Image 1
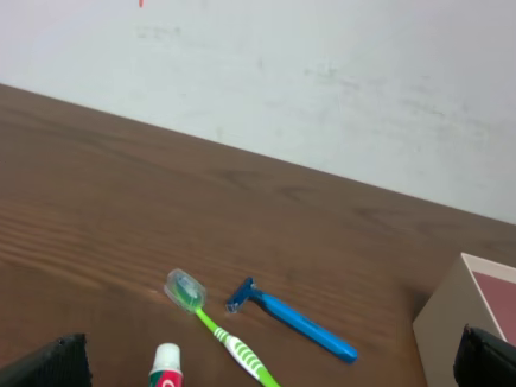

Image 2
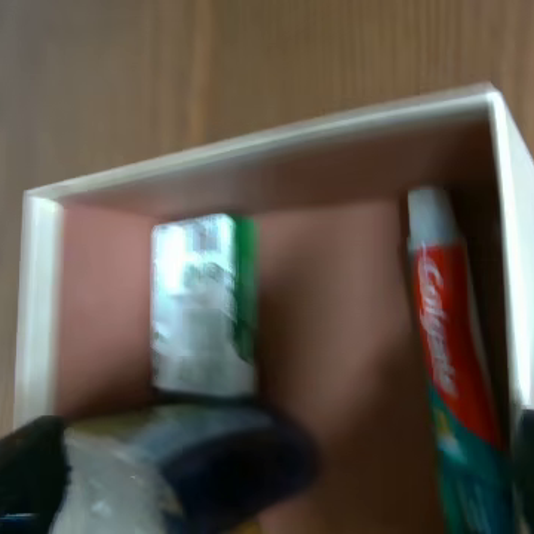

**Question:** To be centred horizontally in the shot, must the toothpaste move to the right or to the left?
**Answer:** left

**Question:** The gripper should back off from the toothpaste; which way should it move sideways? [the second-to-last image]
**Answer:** right

